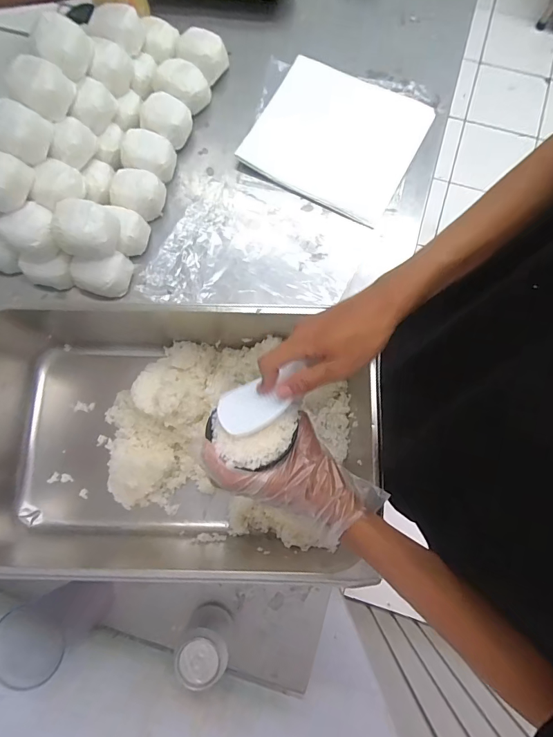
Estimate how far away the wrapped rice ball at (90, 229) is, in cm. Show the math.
Edges: (51, 228), (120, 228)
Actual span ≈ 10.4 cm
Apparent span = 120 - 51 = 69 px
Focal length ≈ 390 px
Depth = focal length · actual span / apparent span = 390 · 10.4 / 69 = 58.8 cm
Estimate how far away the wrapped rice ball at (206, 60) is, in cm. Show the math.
Edges: (180, 34), (224, 73)
Actual span ≈ 10.6 cm
Apparent span = √((224 - 180)² + (73 - 34)²) = 59 px
Depth = focal length · actual span / apparent span = 390 · 10.6 / 59 = 70.1 cm
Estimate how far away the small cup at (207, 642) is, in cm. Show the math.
Edges: (222, 606), (187, 689)
Actual span ≈ 11.5 cm
Apparent span = √((222 - 187)² + (689 - 606)²) = 90 px
Depth = focal length · actual span / apparent span = 390 · 11.5 / 90 = 49.8 cm
